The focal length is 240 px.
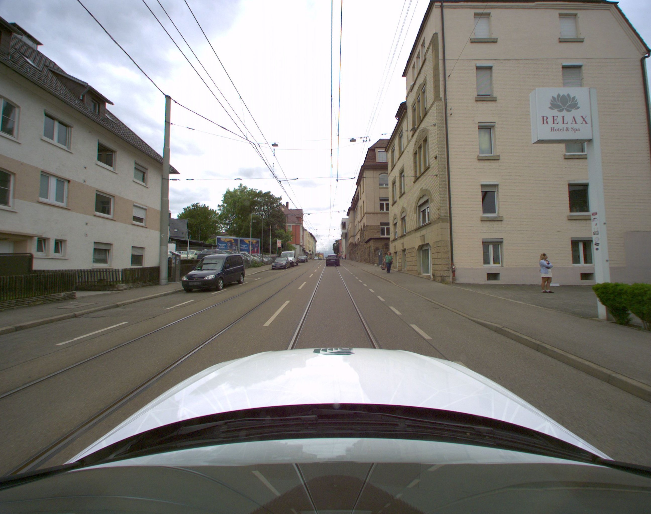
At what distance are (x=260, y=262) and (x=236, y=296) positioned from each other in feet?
76.2

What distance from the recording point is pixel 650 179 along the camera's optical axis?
42.0 feet

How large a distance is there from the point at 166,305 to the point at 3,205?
9016mm

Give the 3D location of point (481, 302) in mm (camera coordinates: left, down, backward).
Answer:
(-4744, 1432, -7612)

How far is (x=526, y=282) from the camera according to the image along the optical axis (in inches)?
493

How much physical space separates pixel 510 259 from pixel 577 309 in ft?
22.9

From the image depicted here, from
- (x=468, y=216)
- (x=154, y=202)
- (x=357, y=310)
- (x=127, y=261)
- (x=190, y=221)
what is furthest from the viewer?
(x=190, y=221)

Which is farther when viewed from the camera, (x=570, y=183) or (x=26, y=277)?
(x=570, y=183)

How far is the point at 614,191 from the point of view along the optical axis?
1279cm

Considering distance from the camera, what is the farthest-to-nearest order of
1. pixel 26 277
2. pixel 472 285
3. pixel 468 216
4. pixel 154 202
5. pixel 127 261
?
pixel 154 202, pixel 127 261, pixel 468 216, pixel 472 285, pixel 26 277

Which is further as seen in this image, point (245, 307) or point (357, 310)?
point (245, 307)

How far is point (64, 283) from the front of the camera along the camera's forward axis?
8403 millimetres

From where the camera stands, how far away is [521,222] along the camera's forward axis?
12.7m

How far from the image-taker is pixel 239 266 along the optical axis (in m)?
13.8

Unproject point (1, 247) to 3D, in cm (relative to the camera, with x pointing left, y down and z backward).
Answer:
(1409, -35, -1046)

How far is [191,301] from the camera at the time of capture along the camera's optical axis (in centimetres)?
875

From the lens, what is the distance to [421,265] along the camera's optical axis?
53.0 ft

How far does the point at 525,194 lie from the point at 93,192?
76.9ft

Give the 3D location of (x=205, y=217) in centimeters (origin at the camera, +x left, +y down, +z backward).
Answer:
(3385, -1005, -6596)

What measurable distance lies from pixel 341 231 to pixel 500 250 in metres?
65.6

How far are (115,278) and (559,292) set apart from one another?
1869 cm

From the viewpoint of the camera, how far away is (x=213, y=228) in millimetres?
66513

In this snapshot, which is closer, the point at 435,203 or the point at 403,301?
the point at 403,301
